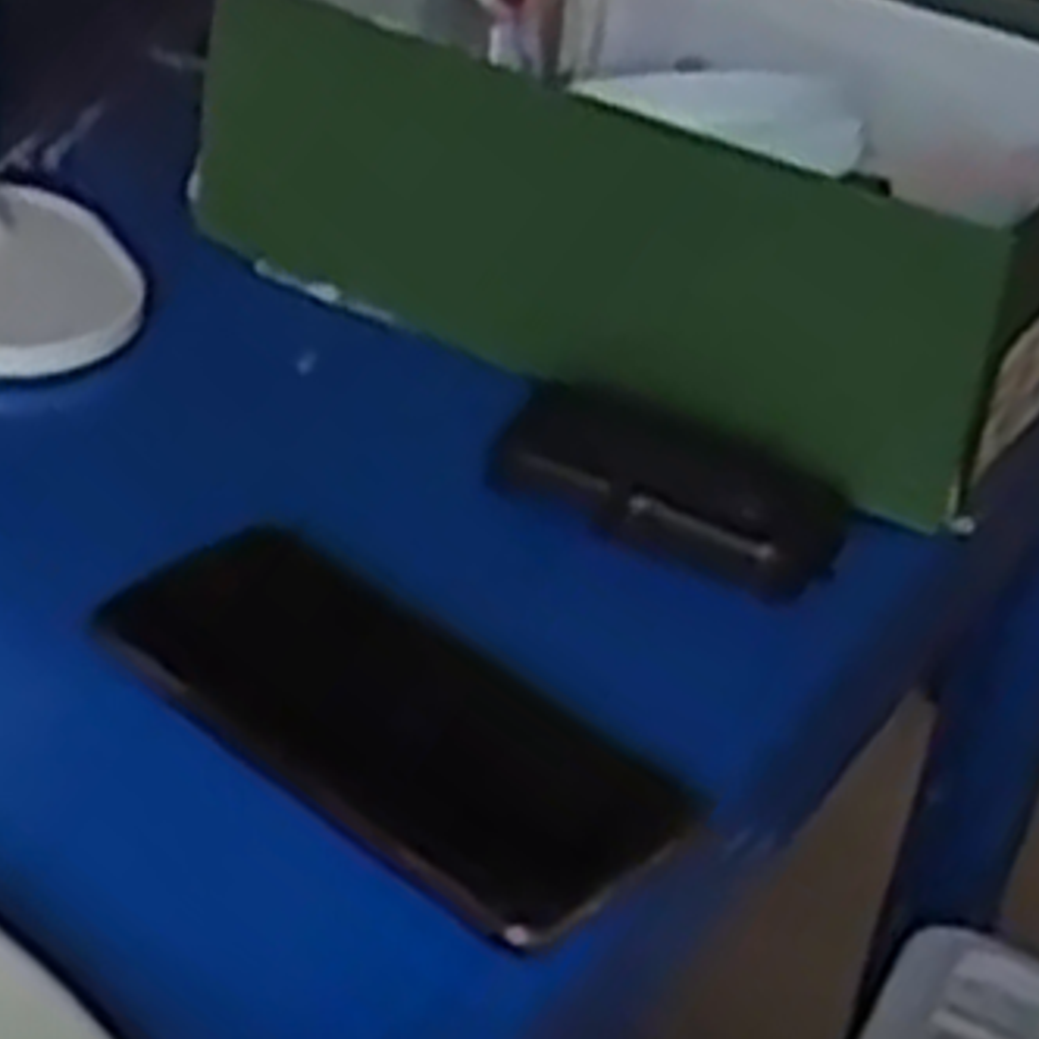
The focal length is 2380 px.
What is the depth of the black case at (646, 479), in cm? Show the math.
Opposite edges: (508, 422), (839, 553)
Actual size ≈ 11.2 cm
Size in pixels = √((839 − 508)² + (553 − 422)²) = 356 px
Depth = focal length × actual size / size in pixels = 2380 × 11.2 / 356 = 74.9 cm
